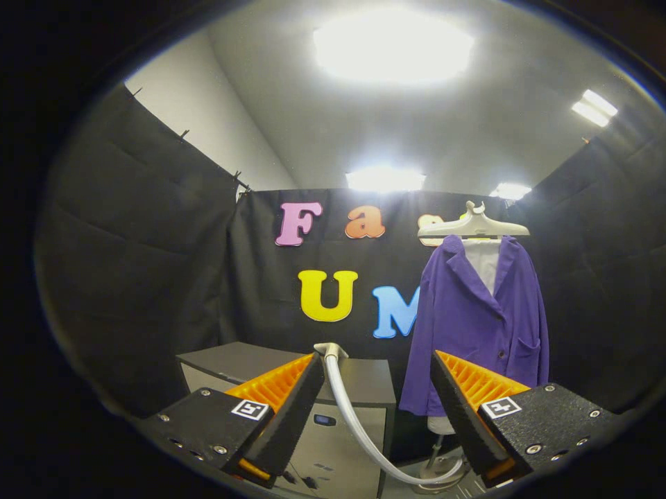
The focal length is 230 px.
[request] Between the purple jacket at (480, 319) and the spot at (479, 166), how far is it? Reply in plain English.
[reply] They're about 106.0 inches apart.
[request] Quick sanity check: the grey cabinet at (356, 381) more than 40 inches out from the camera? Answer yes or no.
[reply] No
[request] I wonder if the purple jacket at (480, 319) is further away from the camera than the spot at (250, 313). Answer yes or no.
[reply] No
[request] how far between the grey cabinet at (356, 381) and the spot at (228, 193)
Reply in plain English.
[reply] ~51.8 inches
